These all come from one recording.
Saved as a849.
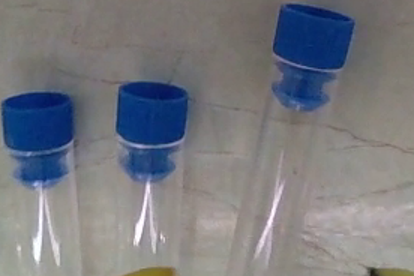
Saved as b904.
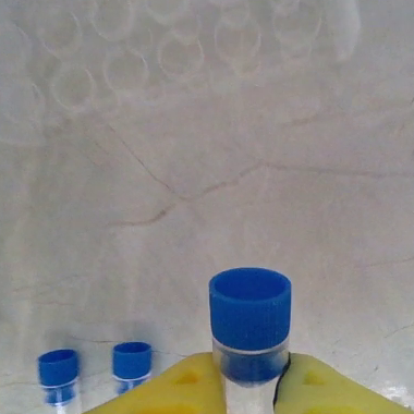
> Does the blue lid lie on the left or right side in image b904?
Left
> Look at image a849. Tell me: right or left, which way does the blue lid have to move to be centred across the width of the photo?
Left
